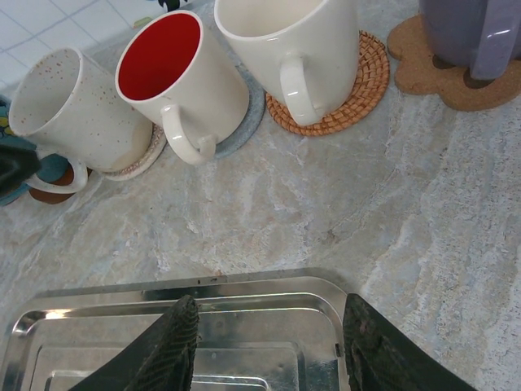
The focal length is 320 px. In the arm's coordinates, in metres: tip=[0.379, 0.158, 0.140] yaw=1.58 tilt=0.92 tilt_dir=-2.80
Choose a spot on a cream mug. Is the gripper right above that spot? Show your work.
Cream mug: pixel (297, 45)
Spot straight below the gripper: (350, 321)
Error right in the image ≈ 0.004 m
Error up in the image ≈ 0.137 m
Image right, in the arm's axes = (cos(yaw), sin(yaw)) = (cos(1.58), sin(1.58)) = (-0.009, 1.000)
Image up, in the arm's axes = (-sin(yaw), cos(yaw)) = (-1.000, -0.009)
Move = error right * image right + error up * image up = 0.004 * (-0.009, 1.000) + 0.137 * (-1.000, -0.009) = (-0.137, 0.003) m
New position = tip + move = (0.379, 0.158) + (-0.137, 0.003) = (0.242, 0.161) m
Length of the move = sqrt((-0.137)^2 + 0.003^2) = 0.137 m
Lined up (within 0.02 m)? 0.137 >= 0.02, so no
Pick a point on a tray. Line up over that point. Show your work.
Tray: pixel (270, 333)
Spot straight below the gripper: (350, 321)
Error right in the image ≈ -0.055 m
Error up in the image ≈ -0.007 m
Image right, in the arm's axes = (cos(yaw), sin(yaw)) = (cos(1.58), sin(1.58)) = (-0.009, 1.000)
Image up, in the arm's axes = (-sin(yaw), cos(yaw)) = (-1.000, -0.009)
Move = error right * image right + error up * image up = -0.055 * (-0.009, 1.000) + (-0.007) * (-1.000, -0.009) = (0.007, -0.055) m
New position = tip + move = (0.379, 0.158) + (0.007, -0.055) = (0.386, 0.103) m
Length of the move = sqrt(0.007^2 + (-0.055)^2) = 0.055 m
Lined up before moving (within 0.02 m)? 0.055 >= 0.02, so no
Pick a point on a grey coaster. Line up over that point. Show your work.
Grey coaster: pixel (238, 138)
Spot straight below the gripper: (350, 321)
Error right in the image ≈ -0.082 m
Error up in the image ≈ 0.153 m
Image right, in the arm's axes = (cos(yaw), sin(yaw)) = (cos(1.58), sin(1.58)) = (-0.009, 1.000)
Image up, in the arm's axes = (-sin(yaw), cos(yaw)) = (-1.000, -0.009)
Move = error right * image right + error up * image up = -0.082 * (-0.009, 1.000) + 0.153 * (-1.000, -0.009) = (-0.152, -0.083) m
New position = tip + move = (0.379, 0.158) + (-0.152, -0.083) = (0.227, 0.075) m
Length of the move = sqrt((-0.152)^2 + (-0.083)^2) = 0.173 m
Lined up before moving (within 0.02 m)? 0.173 >= 0.02, so no
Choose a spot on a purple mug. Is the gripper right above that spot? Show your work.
Purple mug: pixel (470, 26)
Spot straight below the gripper: (350, 321)
Error right in the image ≈ 0.095 m
Error up in the image ≈ 0.157 m
Image right, in the arm's axes = (cos(yaw), sin(yaw)) = (cos(1.58), sin(1.58)) = (-0.009, 1.000)
Image up, in the arm's axes = (-sin(yaw), cos(yaw)) = (-1.000, -0.009)
Move = error right * image right + error up * image up = 0.095 * (-0.009, 1.000) + 0.157 * (-1.000, -0.009) = (-0.158, 0.094) m
New position = tip + move = (0.379, 0.158) + (-0.158, 0.094) = (0.221, 0.252) m
Length of the move = sqrt((-0.158)^2 + 0.094^2) = 0.184 m
Lined up (within 0.02 m)? 0.184 >= 0.02, so no
